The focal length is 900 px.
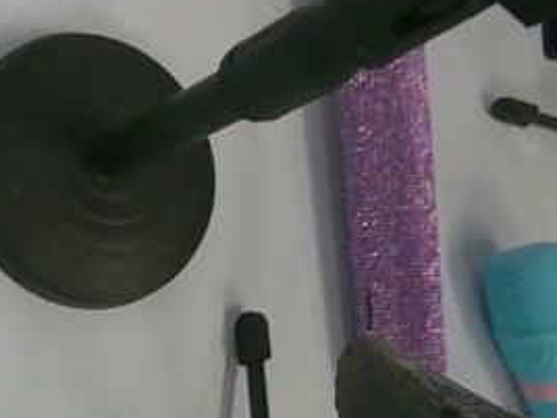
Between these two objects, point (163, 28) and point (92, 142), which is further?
point (163, 28)

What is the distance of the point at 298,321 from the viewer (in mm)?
406

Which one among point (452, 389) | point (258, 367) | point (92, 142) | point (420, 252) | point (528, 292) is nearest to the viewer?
point (452, 389)

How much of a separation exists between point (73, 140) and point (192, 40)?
0.092m

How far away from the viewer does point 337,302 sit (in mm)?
423

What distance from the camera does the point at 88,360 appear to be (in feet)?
1.107

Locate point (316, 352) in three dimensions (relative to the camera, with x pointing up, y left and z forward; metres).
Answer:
(-0.064, -0.015, 0.409)

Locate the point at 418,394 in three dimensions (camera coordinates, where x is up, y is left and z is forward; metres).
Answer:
(-0.023, -0.017, 0.118)

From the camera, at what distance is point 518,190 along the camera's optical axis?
520 millimetres

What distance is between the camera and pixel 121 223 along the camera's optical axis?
1.117 feet

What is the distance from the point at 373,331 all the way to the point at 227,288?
69mm

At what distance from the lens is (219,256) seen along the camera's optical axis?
0.386 metres

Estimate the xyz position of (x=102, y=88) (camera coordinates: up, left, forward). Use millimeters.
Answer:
(47, 69, 347)

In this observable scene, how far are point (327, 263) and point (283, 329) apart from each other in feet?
0.134

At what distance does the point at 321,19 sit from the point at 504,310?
266mm

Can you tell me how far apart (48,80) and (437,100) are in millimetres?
231

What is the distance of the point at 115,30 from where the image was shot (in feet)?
1.231

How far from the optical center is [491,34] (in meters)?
0.532

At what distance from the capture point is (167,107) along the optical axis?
296 mm

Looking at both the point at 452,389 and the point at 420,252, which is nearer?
the point at 452,389

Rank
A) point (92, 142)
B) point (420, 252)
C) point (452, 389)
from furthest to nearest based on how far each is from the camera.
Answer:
point (420, 252) > point (92, 142) > point (452, 389)

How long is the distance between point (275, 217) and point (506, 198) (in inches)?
6.20
